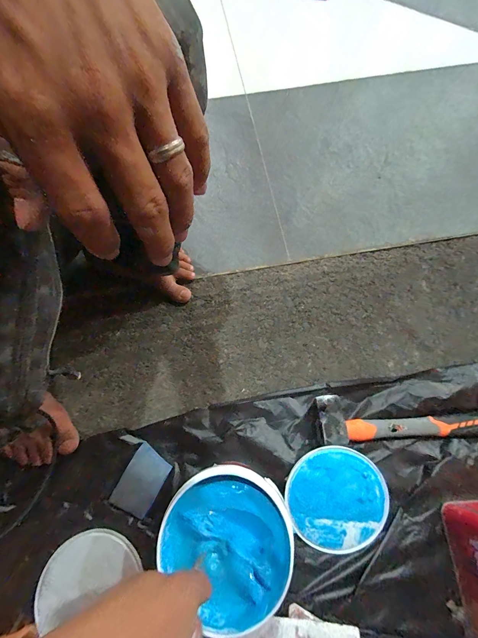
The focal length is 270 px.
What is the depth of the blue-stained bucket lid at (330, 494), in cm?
39.2
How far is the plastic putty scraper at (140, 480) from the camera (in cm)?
41.5
